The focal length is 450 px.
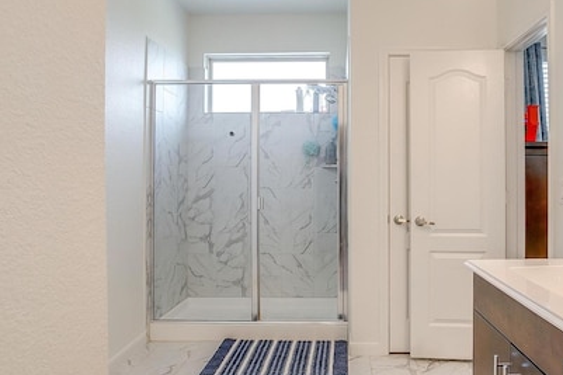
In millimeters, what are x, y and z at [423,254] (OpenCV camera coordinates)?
(936, 443, 2847)

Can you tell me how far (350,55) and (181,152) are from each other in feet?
5.19

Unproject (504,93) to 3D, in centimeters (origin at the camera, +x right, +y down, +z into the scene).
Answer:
(146, -62, 274)

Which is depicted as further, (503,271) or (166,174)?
(166,174)

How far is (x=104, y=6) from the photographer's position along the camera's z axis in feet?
3.26

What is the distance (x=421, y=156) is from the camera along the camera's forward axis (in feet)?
9.26

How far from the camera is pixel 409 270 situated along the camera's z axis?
2.94 meters

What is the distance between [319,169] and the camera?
3.56 m

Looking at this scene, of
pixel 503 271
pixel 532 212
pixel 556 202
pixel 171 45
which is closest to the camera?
pixel 503 271

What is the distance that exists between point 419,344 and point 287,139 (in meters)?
1.81

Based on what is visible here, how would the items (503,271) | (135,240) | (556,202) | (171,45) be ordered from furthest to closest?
(171,45)
(135,240)
(556,202)
(503,271)

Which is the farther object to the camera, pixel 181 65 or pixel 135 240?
pixel 181 65

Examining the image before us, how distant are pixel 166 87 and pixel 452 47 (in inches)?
85.5

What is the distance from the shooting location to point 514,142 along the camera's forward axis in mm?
2736

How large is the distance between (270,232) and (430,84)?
5.46 feet

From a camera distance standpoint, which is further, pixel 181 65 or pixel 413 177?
pixel 181 65

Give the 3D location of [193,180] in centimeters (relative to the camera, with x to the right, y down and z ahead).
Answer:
(-69, -6, 376)

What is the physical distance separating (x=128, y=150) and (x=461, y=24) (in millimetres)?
2422

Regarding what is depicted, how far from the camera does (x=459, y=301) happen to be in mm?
2800

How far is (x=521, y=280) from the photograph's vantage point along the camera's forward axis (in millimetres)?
1291

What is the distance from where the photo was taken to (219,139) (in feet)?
12.1

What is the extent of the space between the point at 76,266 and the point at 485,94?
2.62m

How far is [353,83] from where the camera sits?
3.01m
